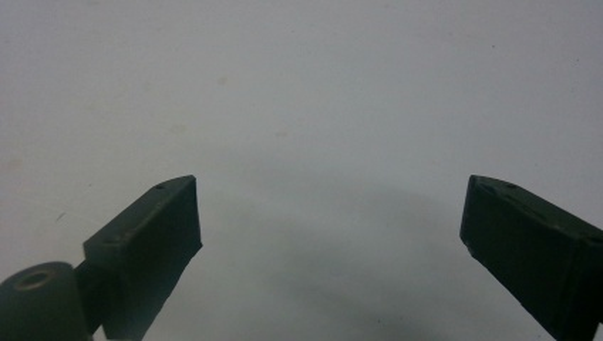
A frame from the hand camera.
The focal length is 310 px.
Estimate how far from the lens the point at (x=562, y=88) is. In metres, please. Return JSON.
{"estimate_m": 0.184}
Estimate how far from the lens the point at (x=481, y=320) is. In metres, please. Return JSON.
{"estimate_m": 0.119}
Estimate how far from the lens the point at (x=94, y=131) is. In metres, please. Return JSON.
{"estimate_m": 0.182}
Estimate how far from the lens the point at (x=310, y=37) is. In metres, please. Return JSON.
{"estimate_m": 0.224}
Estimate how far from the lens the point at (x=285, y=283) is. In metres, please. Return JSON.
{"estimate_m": 0.129}
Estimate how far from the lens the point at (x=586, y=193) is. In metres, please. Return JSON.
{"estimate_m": 0.146}
